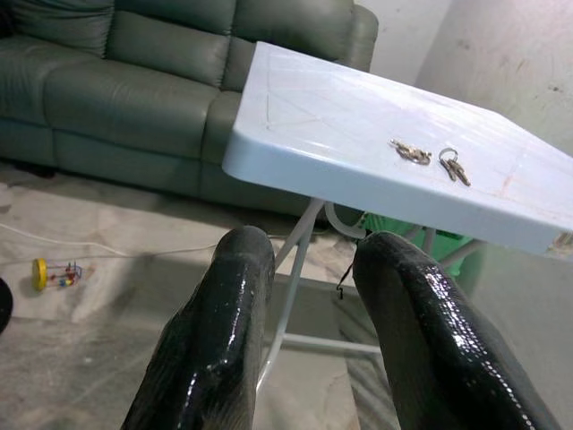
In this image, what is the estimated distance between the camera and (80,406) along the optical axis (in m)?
0.779

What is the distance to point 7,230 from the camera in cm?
108.7

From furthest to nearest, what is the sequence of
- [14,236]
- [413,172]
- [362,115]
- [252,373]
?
[14,236]
[362,115]
[413,172]
[252,373]

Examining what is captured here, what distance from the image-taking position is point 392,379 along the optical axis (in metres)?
0.078

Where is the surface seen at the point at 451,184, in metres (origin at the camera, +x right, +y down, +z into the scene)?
(0.169, -0.030, 0.390)

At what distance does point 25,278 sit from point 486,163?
1123 mm

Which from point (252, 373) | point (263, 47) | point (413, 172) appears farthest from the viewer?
point (263, 47)

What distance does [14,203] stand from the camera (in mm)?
1187

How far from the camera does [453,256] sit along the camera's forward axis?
0.756 metres

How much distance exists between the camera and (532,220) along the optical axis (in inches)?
15.07

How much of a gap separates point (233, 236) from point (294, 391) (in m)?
0.945

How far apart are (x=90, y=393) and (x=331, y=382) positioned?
582mm

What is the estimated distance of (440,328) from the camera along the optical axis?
0.201 feet

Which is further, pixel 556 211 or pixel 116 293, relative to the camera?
pixel 116 293

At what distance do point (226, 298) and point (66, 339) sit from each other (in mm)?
1013

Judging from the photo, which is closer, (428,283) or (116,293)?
(428,283)

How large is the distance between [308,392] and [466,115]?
2.566 feet

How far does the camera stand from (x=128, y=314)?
0.971 m

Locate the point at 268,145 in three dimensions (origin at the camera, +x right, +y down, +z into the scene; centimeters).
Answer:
(-2.3, -6.1, 33.3)

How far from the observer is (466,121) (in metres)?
0.774

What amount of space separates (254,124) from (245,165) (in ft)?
0.181

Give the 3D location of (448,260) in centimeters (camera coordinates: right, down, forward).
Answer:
(32.4, 10.0, 76.5)

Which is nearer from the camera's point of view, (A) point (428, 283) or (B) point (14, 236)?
(A) point (428, 283)
